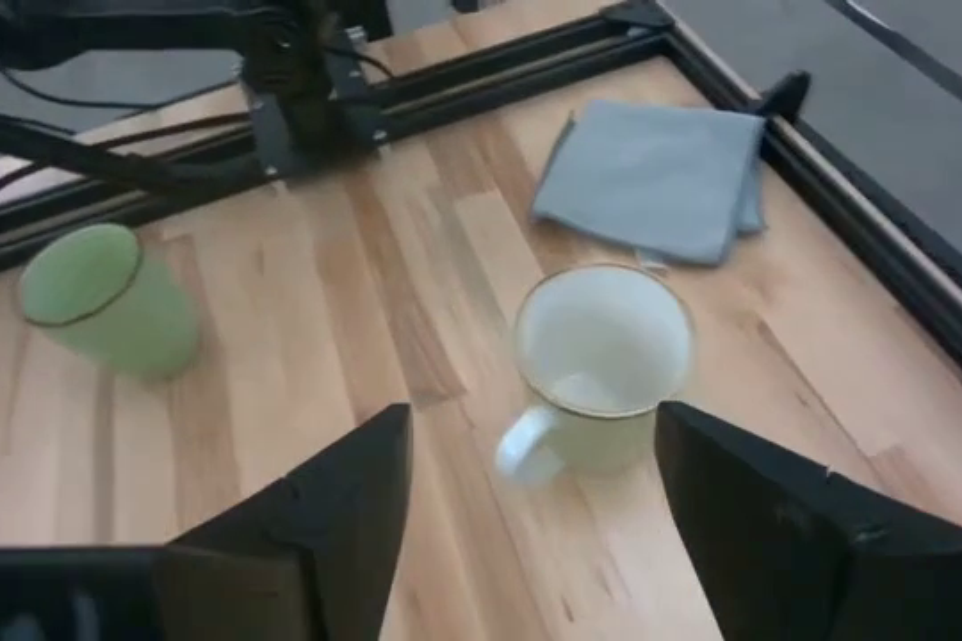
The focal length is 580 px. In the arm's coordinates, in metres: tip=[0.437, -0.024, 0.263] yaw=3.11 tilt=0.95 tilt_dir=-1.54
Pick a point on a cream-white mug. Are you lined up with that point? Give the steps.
Cream-white mug: pixel (574, 312)
Spot straight below the gripper: (542, 614)
Offset right in the image ≈ 0.027 m
Offset up in the image ≈ 0.148 m
Image right, in the arm's axes = (cos(yaw), sin(yaw)) = (cos(3.11), sin(3.11)) = (-1.000, 0.032)
Image up, in the arm's axes = (-sin(yaw), cos(yaw)) = (-0.032, -1.000)
Move = offset right × image right + offset up × image up = 0.027 × (-1.000, 0.032) + 0.148 × (-0.032, -1.000) = (-0.032, -0.147) m
Goal = tip + move = (0.437, -0.024) + (-0.032, -0.147) = (0.405, -0.171) m
Distance to move = √((-0.032)² + (-0.147)²) = 0.150 m
Lined up (within 0.02 m)? 0.150 ≥ 0.02, so no
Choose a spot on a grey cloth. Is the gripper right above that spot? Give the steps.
Grey cloth: pixel (649, 180)
Spot straight below the gripper: (542, 614)
Offset right in the image ≈ 0.110 m
Offset up in the image ≈ 0.327 m
Image right, in the arm's axes = (cos(yaw), sin(yaw)) = (cos(3.11), sin(3.11)) = (-1.000, 0.032)
Image up, in the arm's axes = (-sin(yaw), cos(yaw)) = (-0.032, -1.000)
Move = offset right × image right + offset up × image up = 0.110 × (-1.000, 0.032) + 0.327 × (-0.032, -1.000) = (-0.120, -0.323) m
Goal = tip + move = (0.437, -0.024) + (-0.120, -0.323) = (0.317, -0.347) m
Distance to move = √((-0.120)² + (-0.323)²) = 0.345 m
Lined up (within 0.02 m)? 0.345 ≥ 0.02, so no
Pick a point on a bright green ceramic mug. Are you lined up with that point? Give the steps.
Bright green ceramic mug: pixel (104, 300)
Spot straight below the gripper: (542, 614)
Offset right in the image ≈ -0.281 m
Offset up in the image ≈ 0.181 m
Image right, in the arm's axes = (cos(yaw), sin(yaw)) = (cos(3.11), sin(3.11)) = (-1.000, 0.032)
Image up, in the arm's axes = (-sin(yaw), cos(yaw)) = (-0.032, -1.000)
Move = offset right × image right + offset up × image up = -0.281 × (-1.000, 0.032) + 0.181 × (-0.032, -1.000) = (0.275, -0.190) m
Goal = tip + move = (0.437, -0.024) + (0.275, -0.190) = (0.712, -0.214) m
Distance to move = √(0.275² + (-0.190)²) = 0.334 m
Lined up (within 0.02 m)? 0.334 ≥ 0.02, so no
